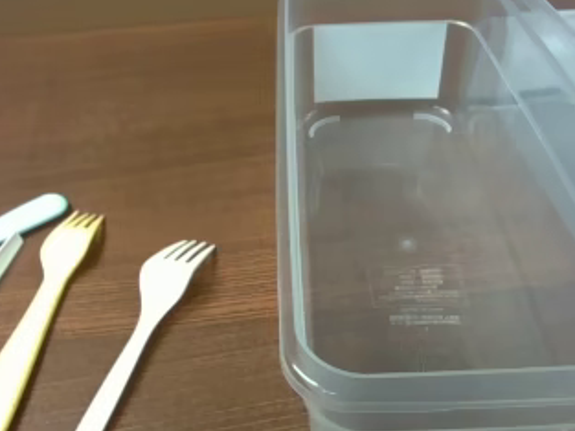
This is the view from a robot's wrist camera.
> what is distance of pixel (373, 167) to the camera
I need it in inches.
about 15.4 in
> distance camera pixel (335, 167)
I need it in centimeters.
about 39.3 cm
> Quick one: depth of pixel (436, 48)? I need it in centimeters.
about 41.5 cm
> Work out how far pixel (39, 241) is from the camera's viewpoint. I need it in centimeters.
about 35.2 cm
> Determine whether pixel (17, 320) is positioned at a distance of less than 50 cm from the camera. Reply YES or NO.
YES
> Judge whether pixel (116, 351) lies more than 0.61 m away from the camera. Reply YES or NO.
NO
